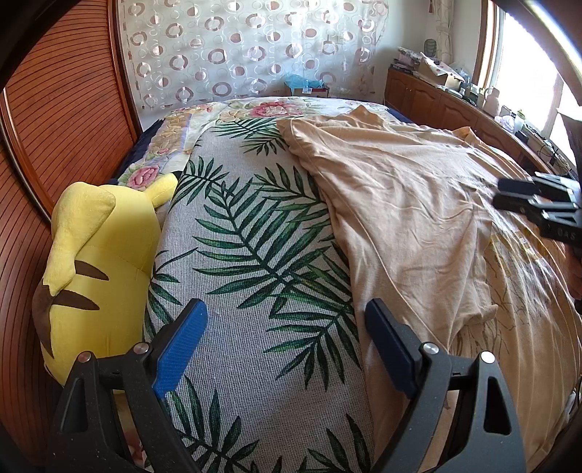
Checking the leaf-patterned bed at (247, 255) against the point at (235, 201), the farther from the camera turns out to be the point at (235, 201).
The distance of the leaf-patterned bed at (247, 255) from the point at (221, 71) is about 191.0 centimetres.
The point at (311, 340) is at a depth of 10.8 centimetres.
The point at (285, 127) appears at a camera distance of 21.3 centimetres.
